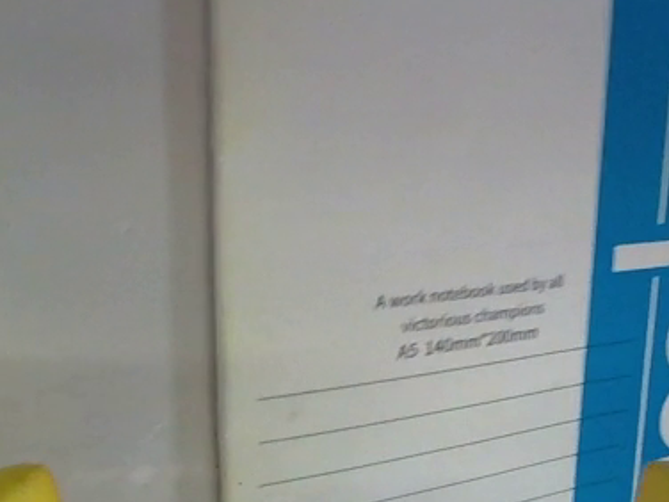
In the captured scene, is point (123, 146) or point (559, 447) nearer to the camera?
point (123, 146)

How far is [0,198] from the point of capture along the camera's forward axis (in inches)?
3.91

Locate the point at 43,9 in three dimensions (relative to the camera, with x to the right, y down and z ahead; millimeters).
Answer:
(-41, -34, 97)

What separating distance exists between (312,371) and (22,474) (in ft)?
0.164

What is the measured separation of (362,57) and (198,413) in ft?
0.212

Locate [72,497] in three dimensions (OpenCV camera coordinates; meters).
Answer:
(-0.042, 0.039, 0.111)

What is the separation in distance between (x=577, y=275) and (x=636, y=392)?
1.31 inches

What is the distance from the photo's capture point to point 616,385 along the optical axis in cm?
15.0

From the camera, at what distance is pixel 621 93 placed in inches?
5.33

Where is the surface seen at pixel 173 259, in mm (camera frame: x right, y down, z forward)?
(-25, 1, 110)

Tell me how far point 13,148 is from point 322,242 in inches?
1.95

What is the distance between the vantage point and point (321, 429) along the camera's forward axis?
0.125m

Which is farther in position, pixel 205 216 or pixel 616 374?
pixel 616 374

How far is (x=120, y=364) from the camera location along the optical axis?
4.32 inches

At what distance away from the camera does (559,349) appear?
142 millimetres

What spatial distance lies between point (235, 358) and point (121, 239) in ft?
0.089

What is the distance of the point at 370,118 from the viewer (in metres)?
0.117

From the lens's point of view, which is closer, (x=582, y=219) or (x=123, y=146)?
(x=123, y=146)

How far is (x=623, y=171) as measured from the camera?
13.9 centimetres

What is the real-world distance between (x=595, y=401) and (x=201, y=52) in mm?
106

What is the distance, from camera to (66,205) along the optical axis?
0.103 metres
